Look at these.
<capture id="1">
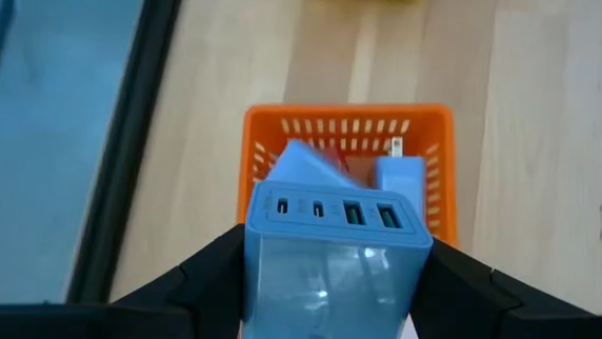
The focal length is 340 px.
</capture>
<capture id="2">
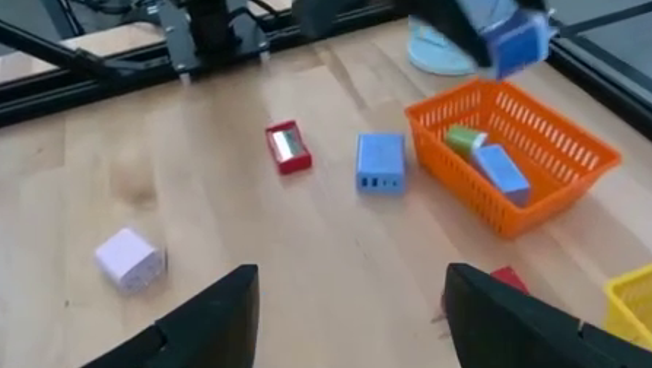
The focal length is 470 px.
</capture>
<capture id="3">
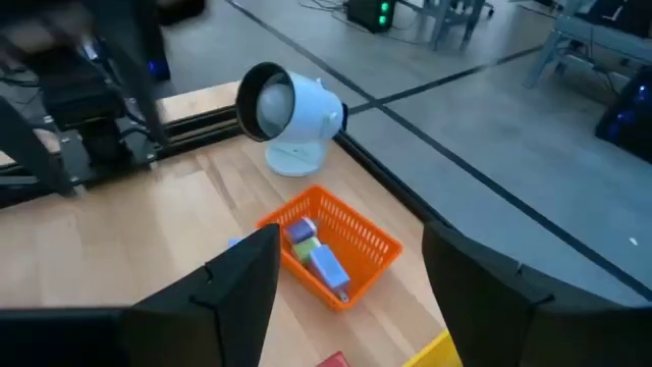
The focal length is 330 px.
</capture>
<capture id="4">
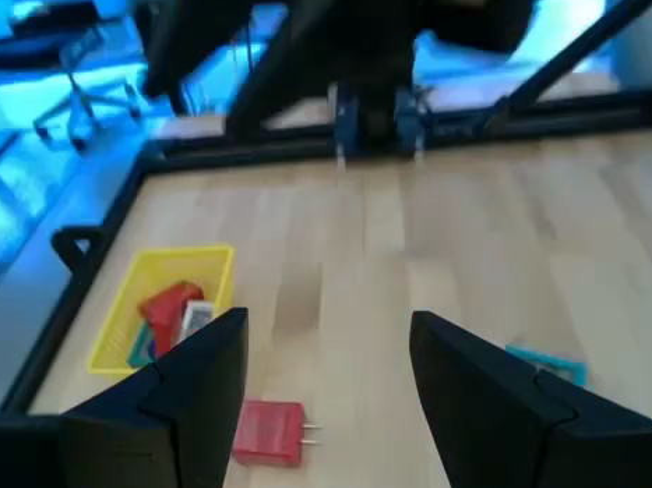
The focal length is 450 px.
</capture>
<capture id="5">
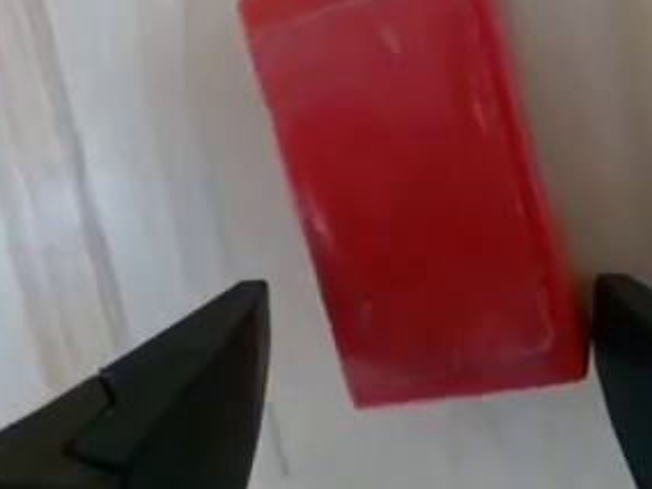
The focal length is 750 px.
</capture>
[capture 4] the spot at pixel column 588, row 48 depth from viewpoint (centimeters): 54.4
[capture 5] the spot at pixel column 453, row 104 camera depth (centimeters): 8.6
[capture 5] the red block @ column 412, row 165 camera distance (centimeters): 9.0
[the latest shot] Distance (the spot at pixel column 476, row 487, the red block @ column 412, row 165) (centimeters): 6.1
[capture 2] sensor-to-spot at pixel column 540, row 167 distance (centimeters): 45.8
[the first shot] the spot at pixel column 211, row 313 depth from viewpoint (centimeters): 6.7
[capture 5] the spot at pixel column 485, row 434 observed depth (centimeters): 12.0
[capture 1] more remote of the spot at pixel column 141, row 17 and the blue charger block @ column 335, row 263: spot at pixel column 141, row 17
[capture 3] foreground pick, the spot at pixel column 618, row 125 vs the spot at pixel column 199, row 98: spot at pixel column 199, row 98
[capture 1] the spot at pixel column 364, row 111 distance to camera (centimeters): 18.8
